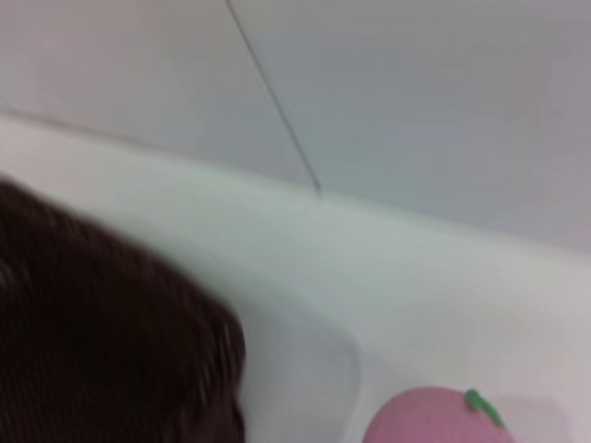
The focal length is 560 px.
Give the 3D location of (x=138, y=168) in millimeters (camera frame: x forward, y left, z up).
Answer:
(658, 191, 64)

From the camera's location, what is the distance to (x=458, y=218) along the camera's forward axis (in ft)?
1.50

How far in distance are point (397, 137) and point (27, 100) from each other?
507mm

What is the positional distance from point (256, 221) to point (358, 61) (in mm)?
235

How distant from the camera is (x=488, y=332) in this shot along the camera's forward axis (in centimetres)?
42.7

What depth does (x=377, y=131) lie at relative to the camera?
419mm

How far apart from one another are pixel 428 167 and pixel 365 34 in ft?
0.39

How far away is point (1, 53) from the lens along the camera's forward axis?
0.63 meters

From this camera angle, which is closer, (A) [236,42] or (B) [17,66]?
(A) [236,42]

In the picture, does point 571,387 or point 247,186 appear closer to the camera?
point 571,387

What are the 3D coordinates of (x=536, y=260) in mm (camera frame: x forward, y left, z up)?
(448, -186, -30)

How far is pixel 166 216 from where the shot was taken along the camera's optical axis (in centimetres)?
60.6

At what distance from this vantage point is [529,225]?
0.43m

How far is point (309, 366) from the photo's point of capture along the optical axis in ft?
1.49

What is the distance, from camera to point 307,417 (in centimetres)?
43.2

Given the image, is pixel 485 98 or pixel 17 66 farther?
pixel 17 66

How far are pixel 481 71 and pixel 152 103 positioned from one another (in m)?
0.34

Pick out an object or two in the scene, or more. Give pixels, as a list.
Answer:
- peach (434, 423)
- basket (102, 341)
